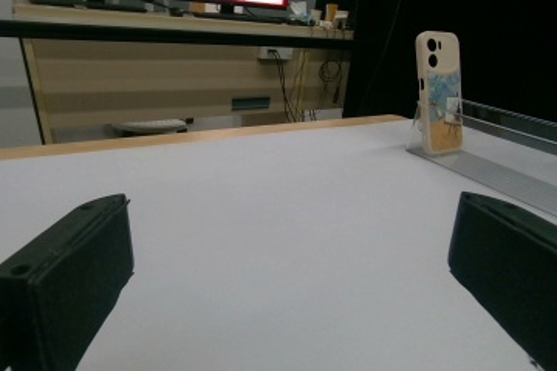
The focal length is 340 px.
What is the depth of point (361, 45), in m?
1.473
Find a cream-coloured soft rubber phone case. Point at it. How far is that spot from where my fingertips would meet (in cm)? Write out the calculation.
Where the fingertips would meet: at (283, 207), depth ≈ 11.4 cm
Cream-coloured soft rubber phone case: at (437, 44), depth ≈ 46.5 cm
Ahead = object depth − fingertip depth = 46.5 − 11.4 = 35.1 cm
Right of the fingertips ≈ 24.5 cm
Down from the fingertips ≈ -20.5 cm
Distance = √(ahead² + right² + down²) = √(35.1² + 24.5² + (-20.5)²) = 47.5 cm
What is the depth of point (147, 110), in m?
1.456
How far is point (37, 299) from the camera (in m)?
0.055
